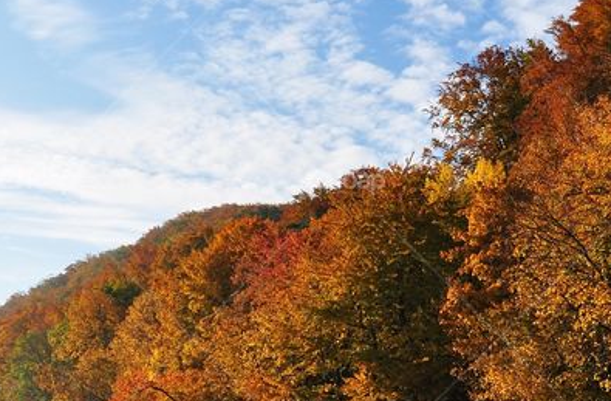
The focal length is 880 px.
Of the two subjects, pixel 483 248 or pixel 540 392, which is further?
pixel 483 248

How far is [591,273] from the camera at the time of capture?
96.4 feet

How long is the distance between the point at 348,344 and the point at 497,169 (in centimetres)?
1134

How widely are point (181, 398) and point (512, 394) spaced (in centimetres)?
2900

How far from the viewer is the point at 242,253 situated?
70104 mm

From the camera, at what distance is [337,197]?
48.0m

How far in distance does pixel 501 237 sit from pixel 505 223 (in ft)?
1.98

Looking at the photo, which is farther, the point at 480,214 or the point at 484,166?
the point at 484,166

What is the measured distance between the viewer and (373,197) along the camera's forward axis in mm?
44371

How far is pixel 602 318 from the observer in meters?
27.5

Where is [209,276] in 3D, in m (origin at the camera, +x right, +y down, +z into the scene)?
(-7.41, 5.88, 68.25)

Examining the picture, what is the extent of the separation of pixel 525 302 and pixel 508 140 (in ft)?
82.8

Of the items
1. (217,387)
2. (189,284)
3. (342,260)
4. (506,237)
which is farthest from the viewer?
(189,284)

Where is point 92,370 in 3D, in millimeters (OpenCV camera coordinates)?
(-18725, 14958, 77517)

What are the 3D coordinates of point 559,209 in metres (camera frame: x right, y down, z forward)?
(8.84, 0.33, 30.59)

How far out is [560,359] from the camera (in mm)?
29700

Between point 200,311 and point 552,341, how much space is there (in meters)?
40.7

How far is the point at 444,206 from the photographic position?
4401 cm

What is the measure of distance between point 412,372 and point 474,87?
24008 mm

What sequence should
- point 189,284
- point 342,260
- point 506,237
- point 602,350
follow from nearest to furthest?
point 602,350, point 506,237, point 342,260, point 189,284

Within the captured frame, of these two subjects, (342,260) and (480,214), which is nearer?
(480,214)

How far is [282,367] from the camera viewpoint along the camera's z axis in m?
46.3

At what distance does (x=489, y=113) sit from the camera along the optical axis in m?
56.7
